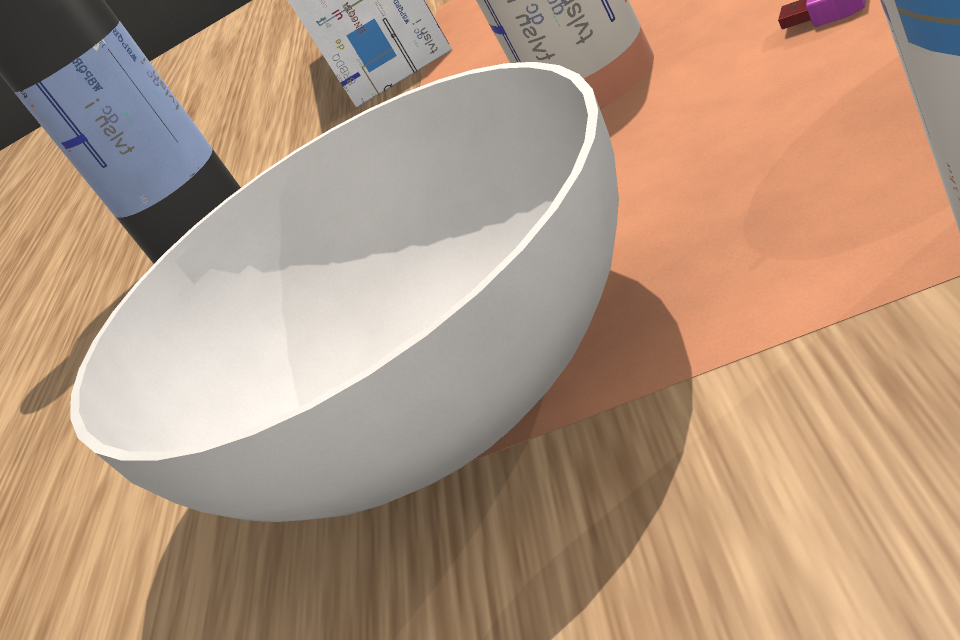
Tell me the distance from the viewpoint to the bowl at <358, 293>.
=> 40.0 cm
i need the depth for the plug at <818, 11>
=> 41.5 cm
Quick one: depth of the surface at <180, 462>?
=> 26.2 cm
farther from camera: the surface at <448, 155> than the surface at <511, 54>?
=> no
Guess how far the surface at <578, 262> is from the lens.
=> 27.1 cm
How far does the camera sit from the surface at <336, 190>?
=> 40.2 cm
